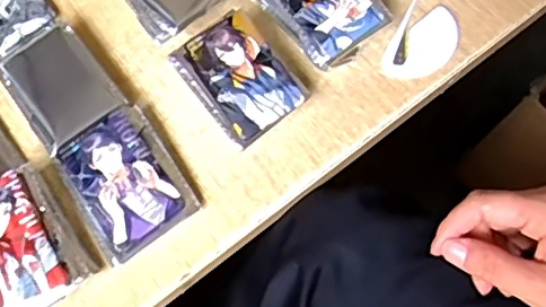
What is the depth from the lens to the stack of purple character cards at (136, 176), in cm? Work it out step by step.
Edges: (88, 126), (158, 237)
Actual span across the view ≈ 8.8 cm
Span in pixels = √((158 - 88)² + (237 - 126)²) = 131 px
Focal length ≈ 630 px
Depth = focal length × actual span / span in pixels = 630 × 8.8 / 131 = 42.3 cm
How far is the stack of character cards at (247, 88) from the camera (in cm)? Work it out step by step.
Edges: (204, 30), (276, 123)
Actual span across the view ≈ 8.5 cm
Span in pixels = √((276 - 204)² + (123 - 30)²) = 118 px
Depth = focal length × actual span / span in pixels = 630 × 8.5 / 118 = 45.4 cm
